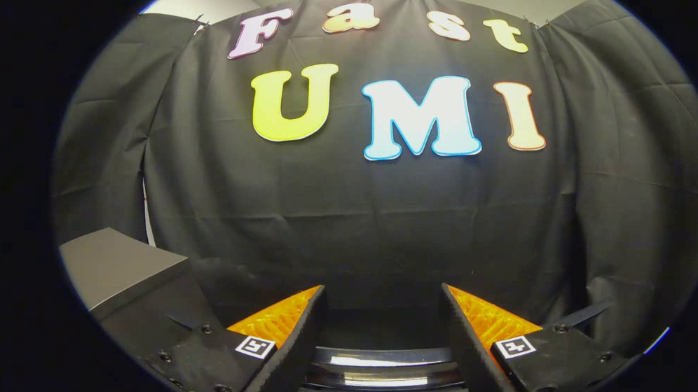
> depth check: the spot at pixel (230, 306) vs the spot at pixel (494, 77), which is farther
the spot at pixel (230, 306)
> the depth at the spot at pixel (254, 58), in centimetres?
70 centimetres
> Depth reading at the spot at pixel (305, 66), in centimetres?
70 centimetres
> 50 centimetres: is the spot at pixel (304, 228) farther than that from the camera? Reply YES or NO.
YES
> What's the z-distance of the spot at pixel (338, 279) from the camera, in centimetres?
71 centimetres
